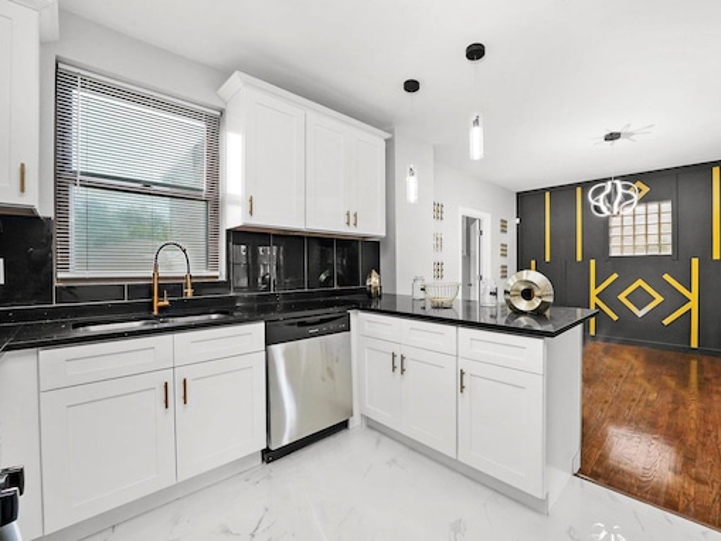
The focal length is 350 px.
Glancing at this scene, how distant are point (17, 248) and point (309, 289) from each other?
67.5 inches

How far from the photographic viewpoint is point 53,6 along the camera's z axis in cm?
176

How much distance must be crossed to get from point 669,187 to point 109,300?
6.42 metres

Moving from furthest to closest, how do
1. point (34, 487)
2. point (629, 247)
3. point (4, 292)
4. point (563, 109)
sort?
point (629, 247), point (563, 109), point (4, 292), point (34, 487)

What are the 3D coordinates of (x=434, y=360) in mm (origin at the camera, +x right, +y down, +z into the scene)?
(450, 533, 2029)

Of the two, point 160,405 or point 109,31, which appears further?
point 109,31

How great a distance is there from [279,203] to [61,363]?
1432 millimetres

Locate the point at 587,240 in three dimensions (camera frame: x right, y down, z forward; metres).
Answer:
(3.72, -0.50, 5.26)

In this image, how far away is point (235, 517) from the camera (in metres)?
1.77

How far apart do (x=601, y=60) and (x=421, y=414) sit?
8.66ft

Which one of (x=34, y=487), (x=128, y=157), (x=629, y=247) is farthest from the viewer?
(x=629, y=247)

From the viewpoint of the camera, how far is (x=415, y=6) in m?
1.81

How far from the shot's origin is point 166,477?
183 centimetres

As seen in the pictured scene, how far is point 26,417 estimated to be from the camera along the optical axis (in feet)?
5.05

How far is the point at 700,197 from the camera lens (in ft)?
13.8

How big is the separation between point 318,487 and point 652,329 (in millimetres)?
5237

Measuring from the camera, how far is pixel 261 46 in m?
2.25

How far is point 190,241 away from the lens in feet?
8.34

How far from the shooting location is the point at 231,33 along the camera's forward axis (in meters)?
2.15

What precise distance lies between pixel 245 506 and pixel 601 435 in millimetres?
2347

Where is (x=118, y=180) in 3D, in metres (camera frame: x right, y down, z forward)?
(-1.46, -0.55, 2.28)

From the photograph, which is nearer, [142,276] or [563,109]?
[142,276]

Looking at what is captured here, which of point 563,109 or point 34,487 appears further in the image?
point 563,109
